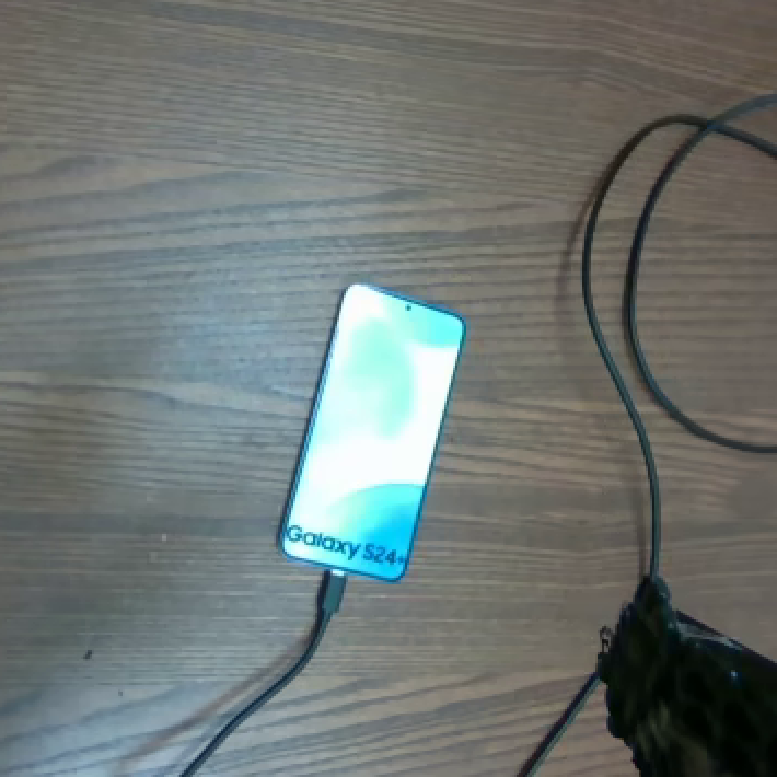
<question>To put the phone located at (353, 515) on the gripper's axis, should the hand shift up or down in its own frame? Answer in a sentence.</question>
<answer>It's down in the gripper's frame.</answer>
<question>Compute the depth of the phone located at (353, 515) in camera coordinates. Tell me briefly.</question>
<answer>Close to 398 mm.</answer>
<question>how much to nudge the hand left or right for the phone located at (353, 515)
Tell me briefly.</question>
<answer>For the phone located at (353, 515): 36 mm right.</answer>
